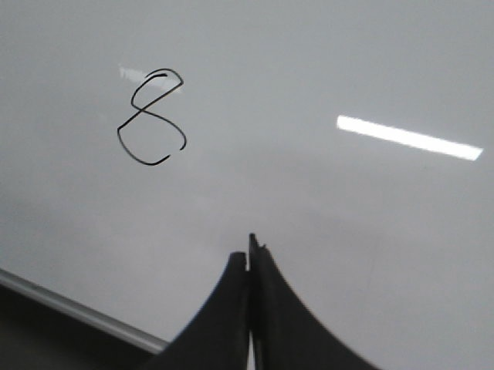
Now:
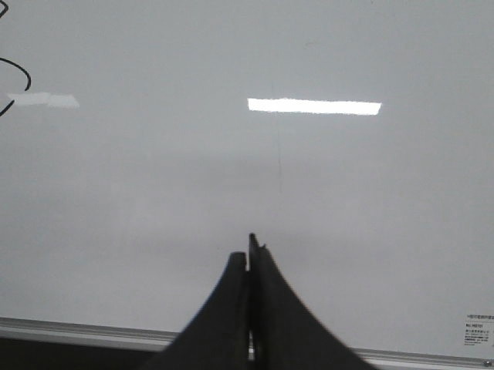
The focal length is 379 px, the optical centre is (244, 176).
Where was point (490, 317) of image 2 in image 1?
out of view
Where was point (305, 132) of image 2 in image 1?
[406, 243]
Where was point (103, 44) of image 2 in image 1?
[248, 128]
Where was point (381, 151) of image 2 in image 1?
[476, 280]
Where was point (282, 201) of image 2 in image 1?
[370, 296]
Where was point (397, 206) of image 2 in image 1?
[479, 332]
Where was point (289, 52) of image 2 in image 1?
[407, 171]
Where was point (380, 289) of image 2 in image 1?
out of view
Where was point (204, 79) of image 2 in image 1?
[325, 175]
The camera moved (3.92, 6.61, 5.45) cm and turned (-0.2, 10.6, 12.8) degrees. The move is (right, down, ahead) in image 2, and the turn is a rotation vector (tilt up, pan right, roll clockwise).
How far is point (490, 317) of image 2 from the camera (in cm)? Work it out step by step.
In image 1: out of view, so can't triangulate
Depth by eye ~ 30.4 cm
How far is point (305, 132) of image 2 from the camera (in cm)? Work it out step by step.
In image 1: (406, 243)
Lens distortion: small
Corrected for the turn = (406, 243) rotated by (0.2, -10.6, -12.8) degrees = (339, 210)
Shift in y = 210 - 132 = 78 px
Pixels from centre = 210 - 176 = 34 px
Depth = (focal length * move down - pixels from centre * move ahead) / shift = (379 * 6.61 - 34 * 5.45) / 78 = (2505.19 - 185.3) / 78 = 2319.89 / 78 = 29.7 cm
